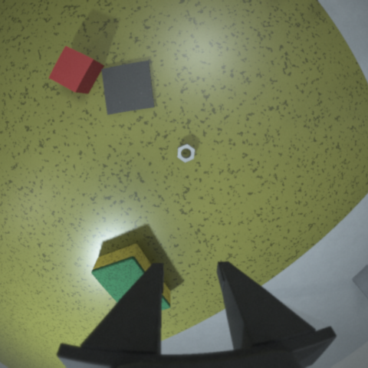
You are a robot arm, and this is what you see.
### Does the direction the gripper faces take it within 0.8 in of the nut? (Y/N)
N.

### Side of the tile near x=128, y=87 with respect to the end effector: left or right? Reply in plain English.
Should be left.

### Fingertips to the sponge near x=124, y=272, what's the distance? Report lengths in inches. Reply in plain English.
6.0 in from the fingertips.

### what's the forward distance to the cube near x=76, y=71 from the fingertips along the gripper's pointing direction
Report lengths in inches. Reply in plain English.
3.9 in in the pointing direction.

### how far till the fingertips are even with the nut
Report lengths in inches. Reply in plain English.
Close to 4.9 in.

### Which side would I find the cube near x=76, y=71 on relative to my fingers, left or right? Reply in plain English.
My answer: left.

